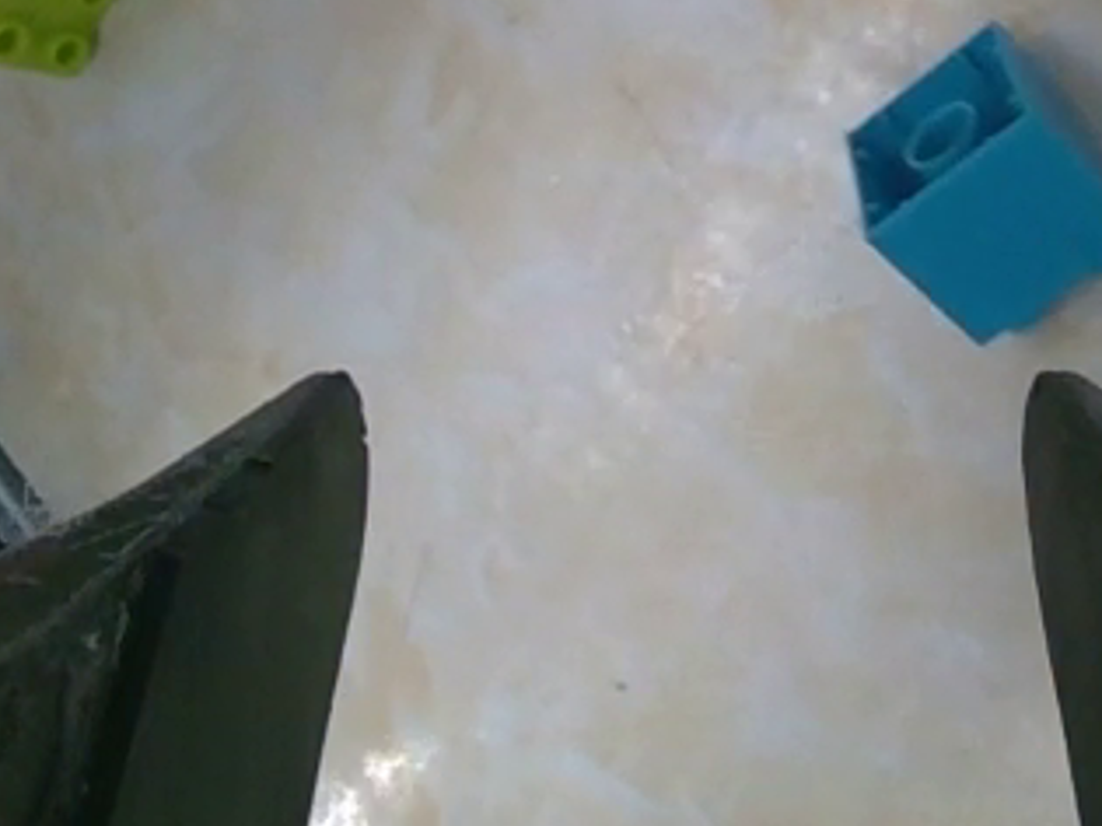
From the image, the width of the blue cube at [991, 183] is estimated at 3.4 cm.
The image puts the blue cube at [991, 183] at a depth of 22.1 cm.
